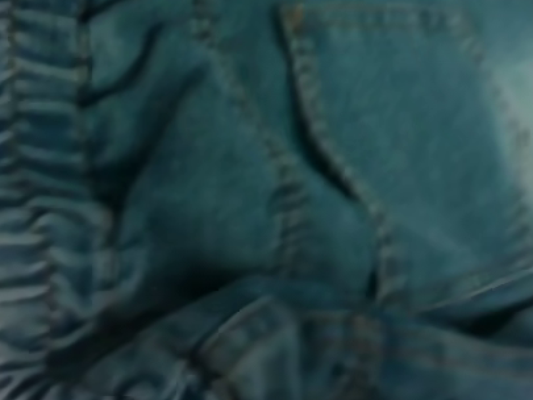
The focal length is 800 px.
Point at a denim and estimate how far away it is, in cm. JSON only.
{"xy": [282, 140], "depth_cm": 24.4}
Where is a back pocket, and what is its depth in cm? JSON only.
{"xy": [411, 121], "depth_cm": 30.0}
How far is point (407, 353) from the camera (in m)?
0.24
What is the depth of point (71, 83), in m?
0.20
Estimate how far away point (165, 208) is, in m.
0.20
